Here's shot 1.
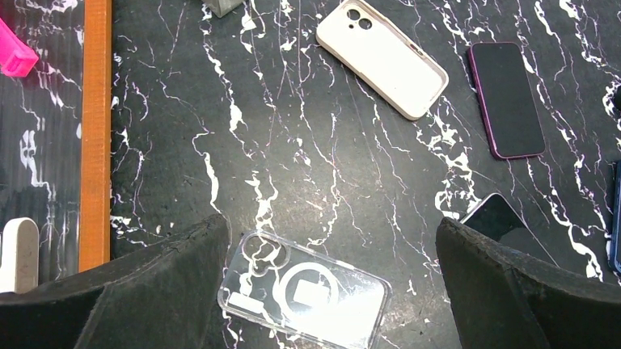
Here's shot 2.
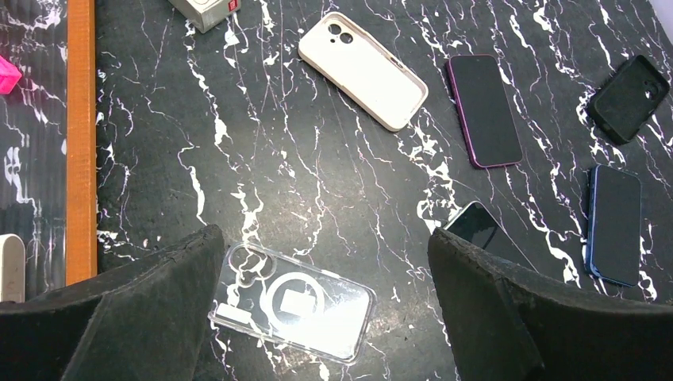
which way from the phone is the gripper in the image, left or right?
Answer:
left
